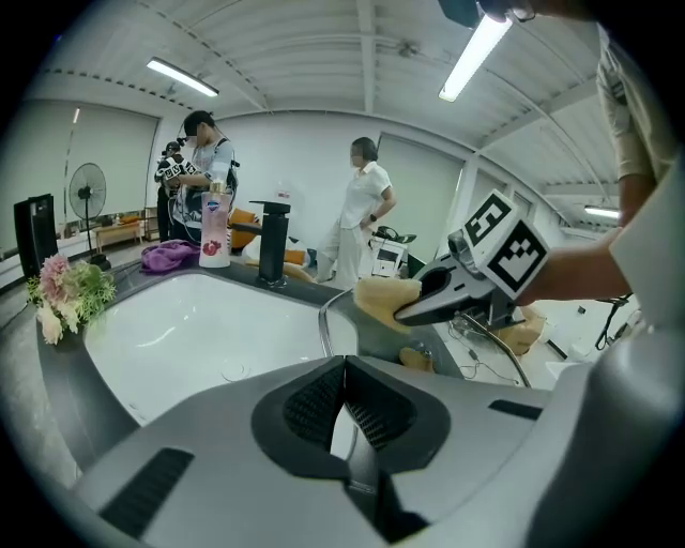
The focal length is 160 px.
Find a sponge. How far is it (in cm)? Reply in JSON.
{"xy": [379, 298], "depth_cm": 21.0}
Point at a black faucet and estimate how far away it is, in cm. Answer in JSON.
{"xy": [272, 231], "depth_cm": 31.1}
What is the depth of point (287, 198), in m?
2.560
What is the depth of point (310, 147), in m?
2.419
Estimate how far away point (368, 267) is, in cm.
244.9
